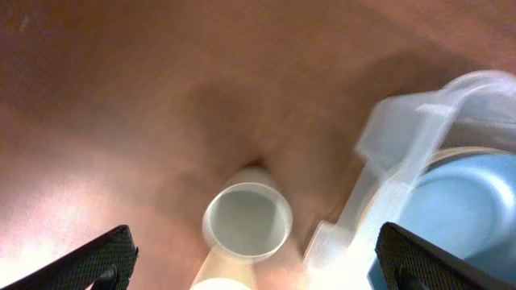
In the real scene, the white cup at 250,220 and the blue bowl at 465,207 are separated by 0.245 m, point to point.
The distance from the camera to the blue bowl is 0.295 m.
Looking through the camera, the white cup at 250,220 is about 0.292 m away.
